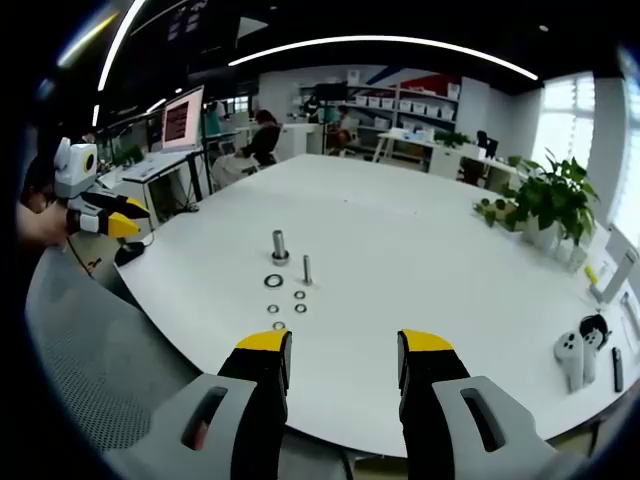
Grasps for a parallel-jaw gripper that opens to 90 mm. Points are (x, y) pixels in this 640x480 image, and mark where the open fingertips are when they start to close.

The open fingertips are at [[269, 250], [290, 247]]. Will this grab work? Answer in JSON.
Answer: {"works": true}

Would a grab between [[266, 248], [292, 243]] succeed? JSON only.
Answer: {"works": true}

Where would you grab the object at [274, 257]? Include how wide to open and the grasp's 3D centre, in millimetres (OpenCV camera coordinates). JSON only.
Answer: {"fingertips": [[266, 248], [291, 243]], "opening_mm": 50, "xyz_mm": [-111, 15, 391]}

